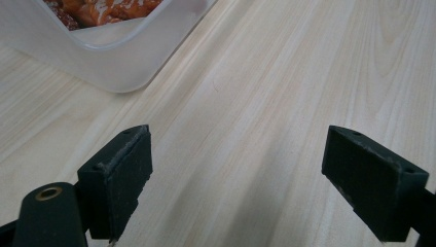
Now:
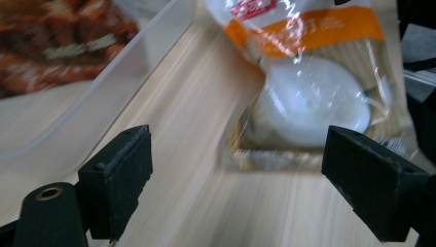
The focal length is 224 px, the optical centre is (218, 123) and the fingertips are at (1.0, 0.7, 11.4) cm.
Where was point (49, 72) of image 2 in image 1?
[117, 3]
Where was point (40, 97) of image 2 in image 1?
[107, 29]
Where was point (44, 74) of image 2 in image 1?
[113, 5]
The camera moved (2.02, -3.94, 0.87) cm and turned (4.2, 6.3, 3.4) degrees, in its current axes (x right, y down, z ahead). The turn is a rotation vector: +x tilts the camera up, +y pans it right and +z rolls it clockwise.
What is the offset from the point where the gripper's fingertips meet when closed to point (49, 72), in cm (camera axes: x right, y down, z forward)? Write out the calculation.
Same point in image 1: (117, 3)
Lens distortion: small
Corrected for the turn = (117, 3) rotated by (-4.2, -6.3, -3.4) degrees = (83, 24)
Parallax in y = 24 − 72 = -48 px
Pixels from centre = 24 − 123 = -99 px
Depth = (focal length × move down − pixels from centre × move ahead) ÷ parallax = (224 × (-3.94) − (-99) × 0.87) ÷ (-48) = (-882.56 − (-86.13)) ÷ (-48) = -796.43 ÷ (-48) = 16.6 cm
Right of the camera = (x − centre x) × depth ÷ focal length = (49 − 218) × 16.6 ÷ 224 = -12.5 cm
Down from the camera = (y − centre y) × depth ÷ focal length = (72 − 123) × 16.6 ÷ 224 = -3.8 cm
From the fingertips = (right, down, depth) − fingertips = (-12.5, -3.8, 16.6) − (1.0, 0.7, 11.4) = (-13.5, -4.5, 5.2) cm
Would closing now pinch that exact spot? no
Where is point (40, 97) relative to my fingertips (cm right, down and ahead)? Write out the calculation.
Same point in image 1: (107, 29)
Lens distortion: small
Corrected for the turn = (107, 29) rotated by (-4.2, -6.3, -3.4) degrees = (73, 50)
Parallax in y = 50 − 97 = -47 px
Pixels from centre = 50 − 123 = -73 px
Depth = (focal length × move down − pixels from centre × move ahead) ÷ parallax = (224 × (-3.94) − (-73) × 0.87) ÷ (-47) = (-882.56 − (-63.51)) ÷ (-47) = -819.05 ÷ (-47) = 17.4 cm
Right of the camera ≈ -14.0 cm
Down from the camera ≈ -2.1 cm
From the fingertips = (right, down, depth) − fingertips = (-14.0, -2.1, 17.4) − (1.0, 0.7, 11.4) = (-15.0, -2.8, 6.0) cm
Would closing now pinch that exact spot? no
